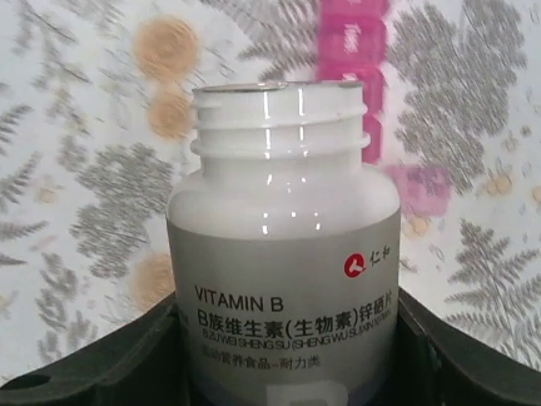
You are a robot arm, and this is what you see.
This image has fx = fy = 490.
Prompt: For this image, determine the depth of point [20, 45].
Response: 31.4 cm

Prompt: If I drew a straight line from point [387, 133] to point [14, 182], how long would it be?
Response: 23.3 cm

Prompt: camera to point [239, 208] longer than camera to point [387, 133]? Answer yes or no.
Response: no

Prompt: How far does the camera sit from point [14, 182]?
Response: 31.1 cm

